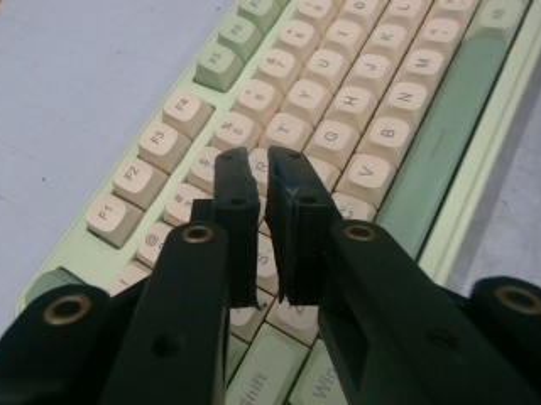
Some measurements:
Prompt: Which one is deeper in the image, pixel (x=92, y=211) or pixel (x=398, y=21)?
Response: pixel (x=398, y=21)

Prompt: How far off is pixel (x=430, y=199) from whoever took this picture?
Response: 13.5 cm

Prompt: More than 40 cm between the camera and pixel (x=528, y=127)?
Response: no

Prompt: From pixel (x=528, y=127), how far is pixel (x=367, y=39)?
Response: 8.0 cm

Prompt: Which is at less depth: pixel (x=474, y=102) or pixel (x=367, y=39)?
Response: pixel (x=474, y=102)

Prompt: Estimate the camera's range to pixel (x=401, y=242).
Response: 13.1 cm

